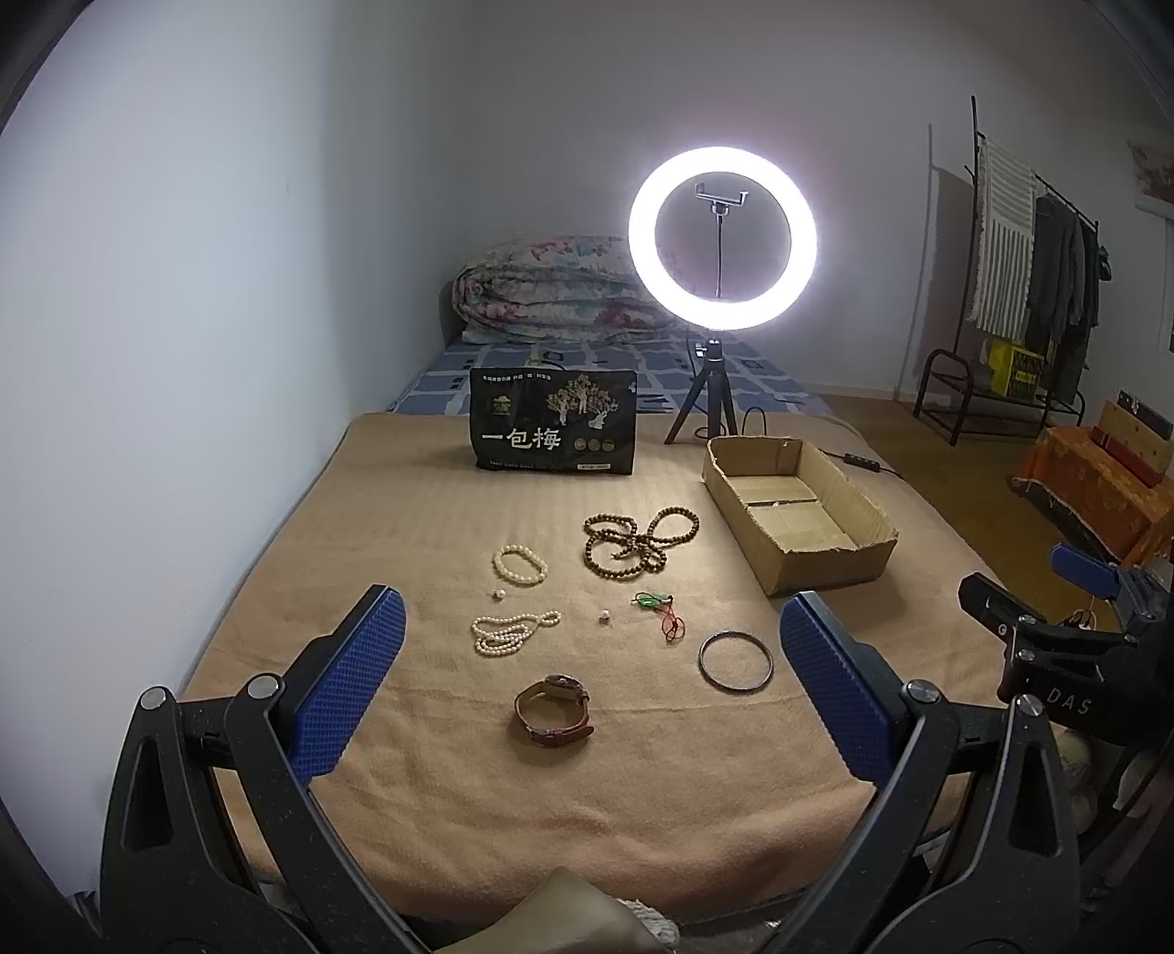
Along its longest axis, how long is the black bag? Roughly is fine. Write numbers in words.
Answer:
twenty-four centimetres
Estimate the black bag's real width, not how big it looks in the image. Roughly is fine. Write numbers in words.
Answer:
fifteen centimetres
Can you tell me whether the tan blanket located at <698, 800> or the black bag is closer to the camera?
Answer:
the tan blanket
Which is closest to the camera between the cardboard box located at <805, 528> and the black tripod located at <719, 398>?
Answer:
the cardboard box
